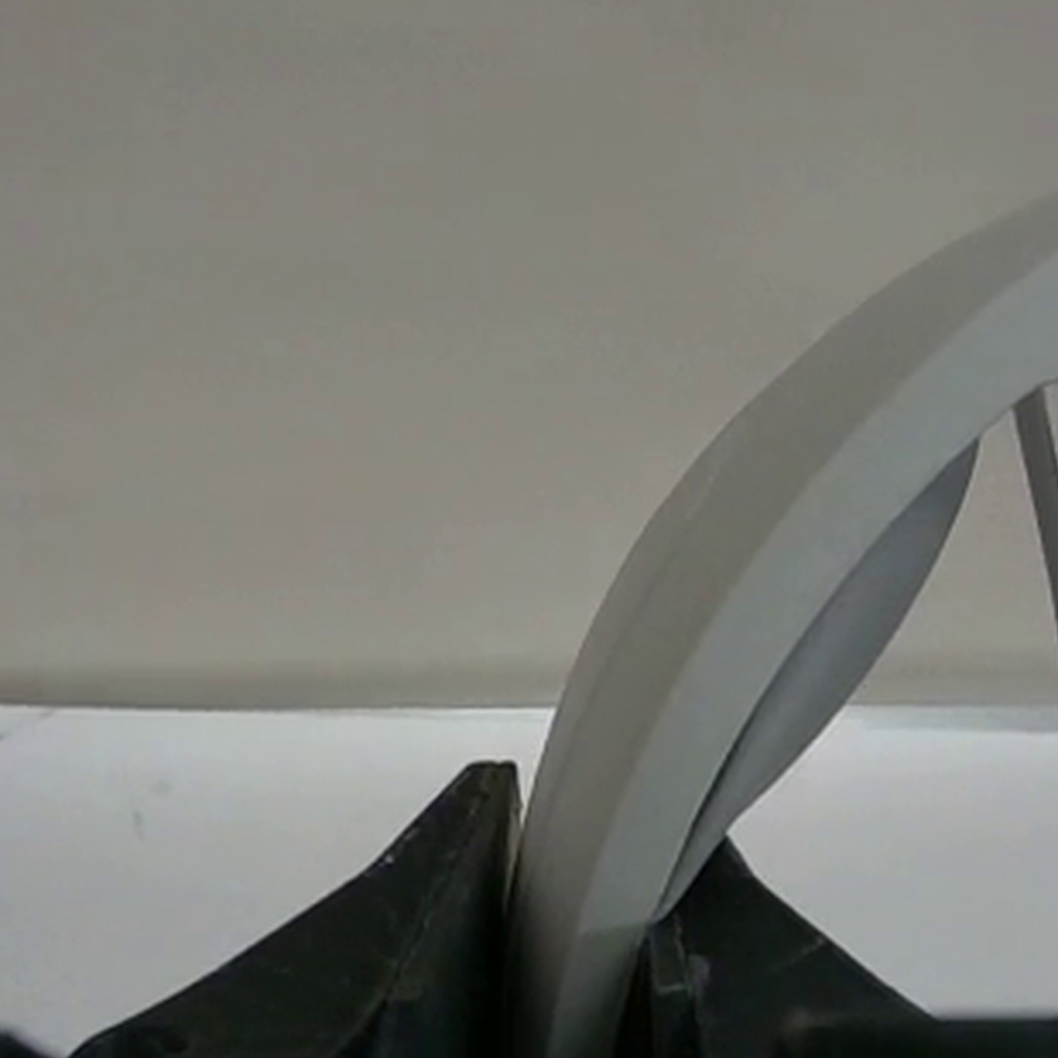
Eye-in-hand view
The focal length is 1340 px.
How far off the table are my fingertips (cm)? The tips are 49.4 cm up.
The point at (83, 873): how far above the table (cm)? Its height is 0.0 cm.
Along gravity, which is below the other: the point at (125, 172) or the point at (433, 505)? The point at (433, 505) is lower.
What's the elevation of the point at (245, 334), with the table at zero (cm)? Its height is 24.7 cm.
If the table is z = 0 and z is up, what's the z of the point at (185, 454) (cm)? Its height is 17.7 cm.
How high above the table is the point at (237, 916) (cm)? Its height is 0.0 cm.
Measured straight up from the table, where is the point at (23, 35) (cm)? It's 35.9 cm up.
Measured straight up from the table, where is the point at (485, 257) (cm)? Its height is 29.4 cm.
